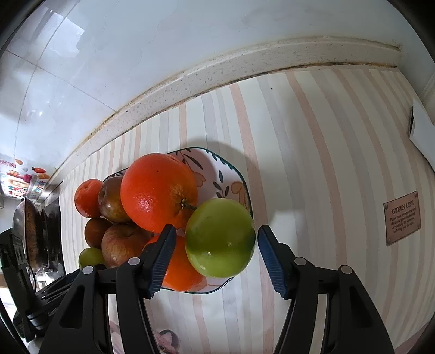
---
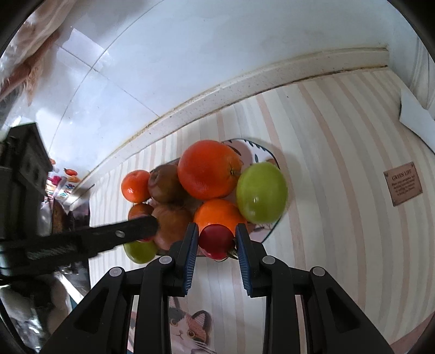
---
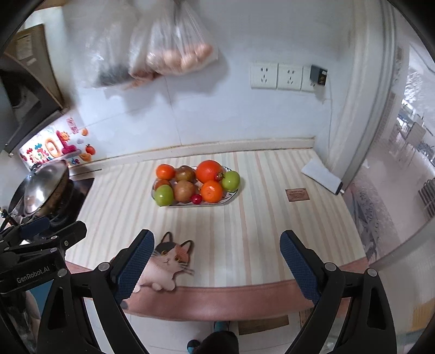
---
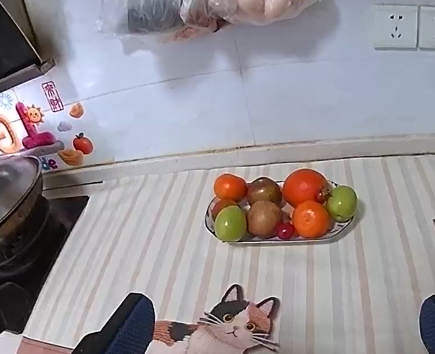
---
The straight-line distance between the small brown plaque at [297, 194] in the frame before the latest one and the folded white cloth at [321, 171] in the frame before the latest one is 16 cm.
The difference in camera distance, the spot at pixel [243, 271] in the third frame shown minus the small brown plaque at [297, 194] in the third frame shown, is -13 cm.
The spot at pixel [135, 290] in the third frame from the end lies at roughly 6 cm from the camera.
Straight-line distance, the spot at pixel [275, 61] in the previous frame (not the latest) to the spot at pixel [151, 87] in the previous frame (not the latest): 40 cm.
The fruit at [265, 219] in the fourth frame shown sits 58 cm from the camera.
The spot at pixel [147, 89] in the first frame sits 22 cm from the camera.
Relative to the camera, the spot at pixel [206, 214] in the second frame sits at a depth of 18 cm.
